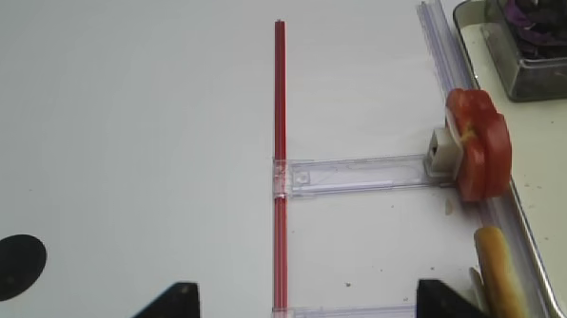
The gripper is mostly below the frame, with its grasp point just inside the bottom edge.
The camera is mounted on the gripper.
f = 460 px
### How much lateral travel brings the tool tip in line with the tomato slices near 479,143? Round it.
right 13 cm

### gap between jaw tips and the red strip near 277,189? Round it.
about 29 cm

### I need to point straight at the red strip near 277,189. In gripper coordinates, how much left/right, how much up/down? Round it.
left 2 cm / down 6 cm

